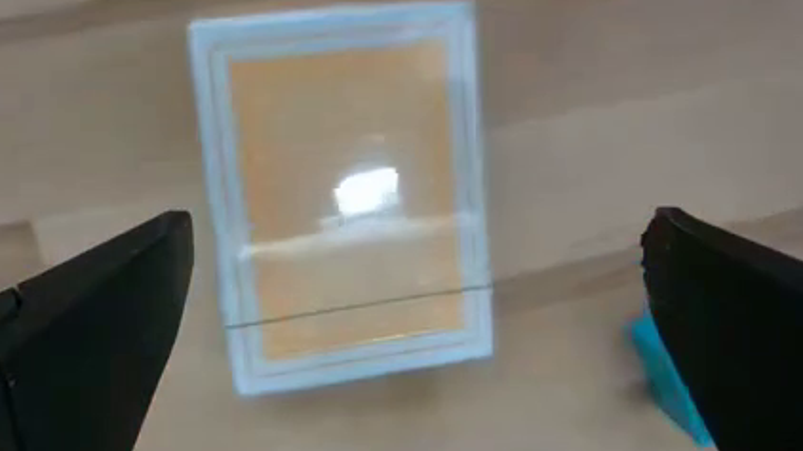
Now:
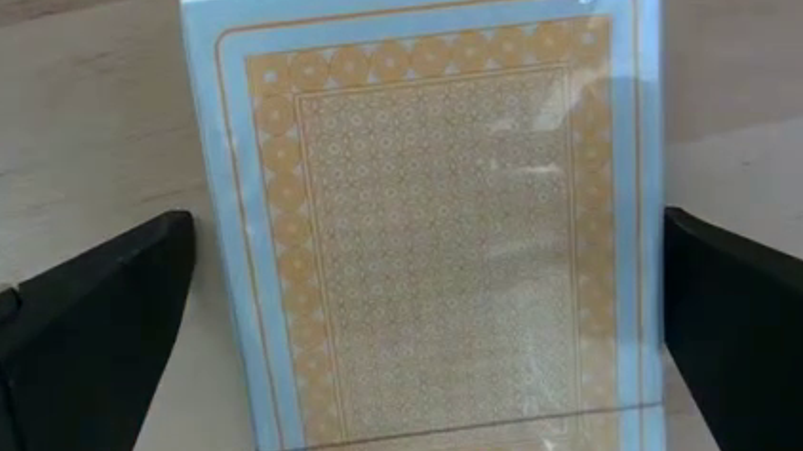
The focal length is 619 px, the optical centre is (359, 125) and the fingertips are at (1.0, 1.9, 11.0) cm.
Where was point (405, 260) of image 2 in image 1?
[327, 191]
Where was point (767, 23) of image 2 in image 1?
[547, 54]
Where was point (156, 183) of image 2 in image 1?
[163, 141]
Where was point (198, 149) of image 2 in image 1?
[195, 121]
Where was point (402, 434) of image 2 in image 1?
[323, 311]
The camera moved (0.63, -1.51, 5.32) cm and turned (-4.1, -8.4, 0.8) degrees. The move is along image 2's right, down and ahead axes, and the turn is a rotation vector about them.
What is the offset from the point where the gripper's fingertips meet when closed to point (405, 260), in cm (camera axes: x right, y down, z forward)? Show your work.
In image 1: (327, 191)
Lens distortion: small
Without the rotation = (327, 191) rotated by (4.1, 8.4, -0.8) degrees = (419, 146)
Parallax in y = 146 - 260 = -114 px
Pixels from centre = 146 - 125 = 21 px
Depth = (focal length · move down - pixels from centre · move ahead) / parallax = (619 · (-1.51) - 21 · 5.32) / (-114) = (-934.69 - 111.72) / (-114) = -1046.41 / (-114) = 9.2 cm
Right of the camera = (x - centre x) · depth / focal length = (405 - 359) · 9.2 / 619 = 0.7 cm
Down from the camera = (y - centre y) · depth / focal length = (260 - 125) · 9.2 / 619 = 2.0 cm
Offset = (right, down, depth) - fingertips = (0.7, 2.0, 9.2) - (1.0, 1.9, 11.0) = (-0.3, 0.1, -1.8) cm
Between the fingers? yes
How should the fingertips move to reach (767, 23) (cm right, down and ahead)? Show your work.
In image 1: (547, 54)
Lens distortion: small
Without the rotation = (547, 54) rotated by (4.1, 8.4, -0.8) degrees = (653, 0)
Parallax in x = 653 - 767 = -114 px
Pixels from centre = 653 - 359 = 294 px
Depth = (focal length · move right - pixels from centre · move ahead) / parallax = (619 · 0.63 - 294 · 5.32) / (-114) = (389.97 - 1564.08) / (-114) = -1174.11 / (-114) = 10.3 cm
Right of the camera = (x - centre x) · depth / focal length = (767 - 359) · 10.3 / 619 = 6.8 cm
Down from the camera = (y - centre y) · depth / focal length = (23 - 125) · 10.3 / 619 = -1.7 cm
Offset = (right, down, depth) - fingertips = (6.8, -1.7, 10.3) - (1.0, 1.9, 11.0) = (5.8, -3.6, -0.7) cm
Between the fingers? no
